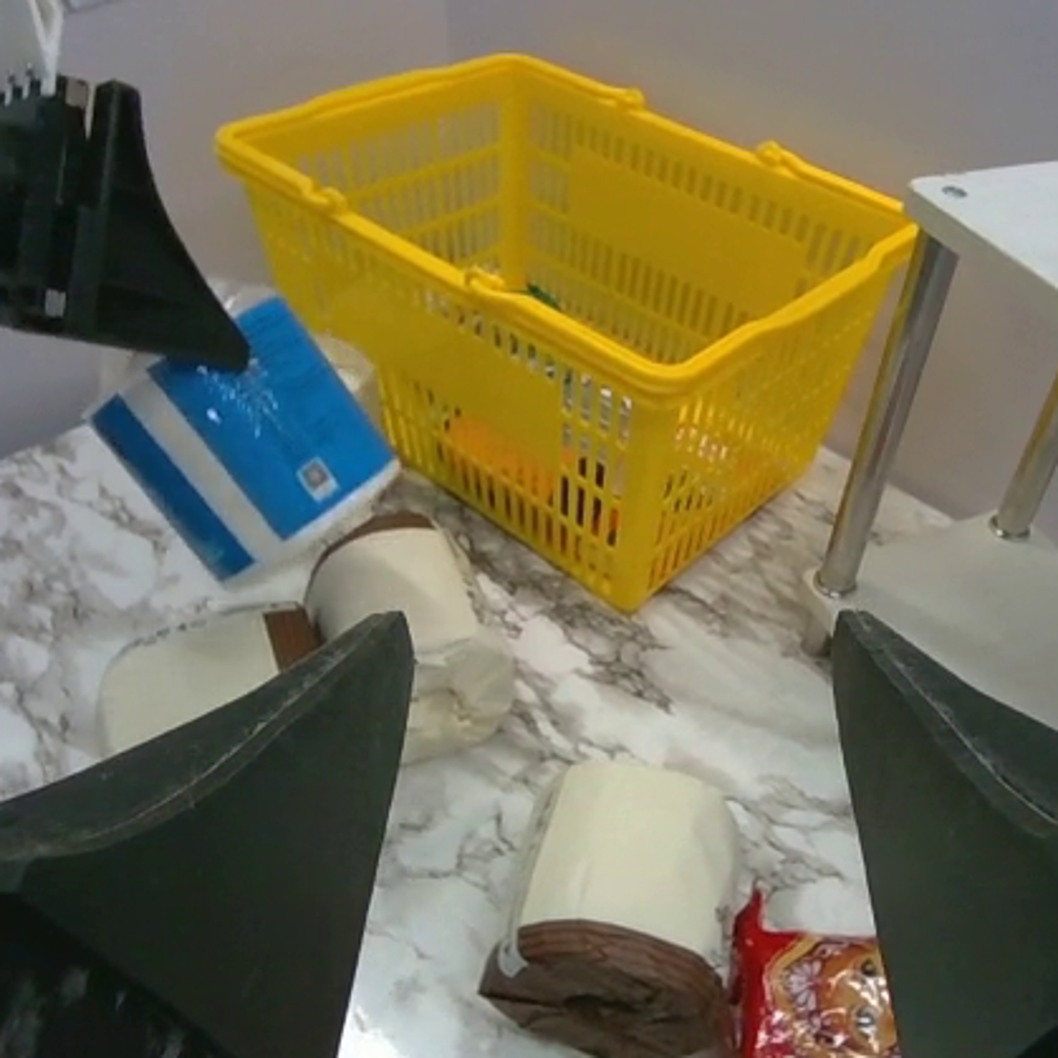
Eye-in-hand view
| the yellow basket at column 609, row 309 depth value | 95.9 cm. |
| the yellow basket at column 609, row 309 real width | 50.3 cm. |
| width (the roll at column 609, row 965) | 10.2 cm. |
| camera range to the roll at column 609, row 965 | 43.5 cm. |
